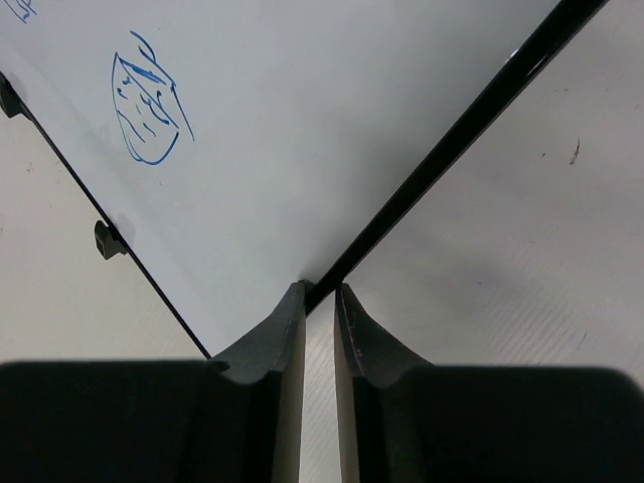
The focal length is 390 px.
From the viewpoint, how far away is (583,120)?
0.20 m

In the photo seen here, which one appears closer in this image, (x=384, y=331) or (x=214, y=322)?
(x=384, y=331)

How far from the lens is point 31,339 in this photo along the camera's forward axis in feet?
1.05

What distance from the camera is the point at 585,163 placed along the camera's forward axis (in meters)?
0.20

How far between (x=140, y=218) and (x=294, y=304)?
160 millimetres

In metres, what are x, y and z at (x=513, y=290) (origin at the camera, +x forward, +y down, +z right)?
(0.214, 0.024, 0.104)

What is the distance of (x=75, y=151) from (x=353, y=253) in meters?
0.22

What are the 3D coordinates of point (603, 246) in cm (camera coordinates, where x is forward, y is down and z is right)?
(20.1, 0.0, 14.5)

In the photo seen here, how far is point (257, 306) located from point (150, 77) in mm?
113

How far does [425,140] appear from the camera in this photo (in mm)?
108

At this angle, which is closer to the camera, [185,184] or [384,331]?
[384,331]

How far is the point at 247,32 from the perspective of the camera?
4.90 inches

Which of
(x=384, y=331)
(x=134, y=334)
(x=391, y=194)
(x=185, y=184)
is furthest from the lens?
(x=134, y=334)

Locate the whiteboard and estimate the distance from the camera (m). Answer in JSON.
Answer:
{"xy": [302, 121], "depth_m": 0.127}

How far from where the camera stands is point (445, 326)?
8.84 inches

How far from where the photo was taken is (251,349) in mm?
84

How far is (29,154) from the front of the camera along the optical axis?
0.32m

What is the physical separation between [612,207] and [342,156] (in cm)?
16.2
